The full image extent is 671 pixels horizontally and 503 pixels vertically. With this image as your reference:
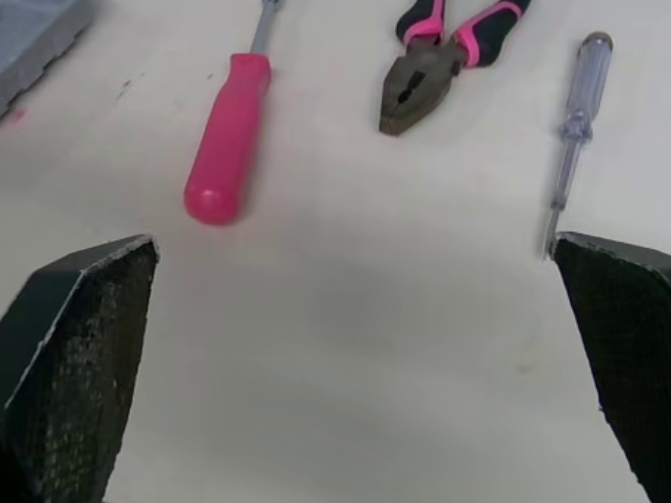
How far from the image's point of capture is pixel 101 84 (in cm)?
25.6

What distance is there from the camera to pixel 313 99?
0.830ft

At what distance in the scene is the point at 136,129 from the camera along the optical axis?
24.3 cm

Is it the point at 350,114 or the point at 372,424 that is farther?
the point at 350,114

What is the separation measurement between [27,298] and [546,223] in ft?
0.63

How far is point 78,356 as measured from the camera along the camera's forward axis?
0.221ft

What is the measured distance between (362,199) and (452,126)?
0.06m

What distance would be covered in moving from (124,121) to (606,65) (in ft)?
0.72

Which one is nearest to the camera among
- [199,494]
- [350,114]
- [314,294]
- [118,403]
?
[118,403]

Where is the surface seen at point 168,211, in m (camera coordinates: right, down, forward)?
(-0.065, -0.016, 0.221)

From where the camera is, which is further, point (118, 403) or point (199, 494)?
point (199, 494)

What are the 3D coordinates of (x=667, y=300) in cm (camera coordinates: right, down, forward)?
(4.1, 0.6, 7.4)

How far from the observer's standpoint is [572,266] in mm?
97

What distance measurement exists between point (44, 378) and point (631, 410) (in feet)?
0.25

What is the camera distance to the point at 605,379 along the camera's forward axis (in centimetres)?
9.0

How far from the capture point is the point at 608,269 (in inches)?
3.39

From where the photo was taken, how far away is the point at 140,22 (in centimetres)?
27.8
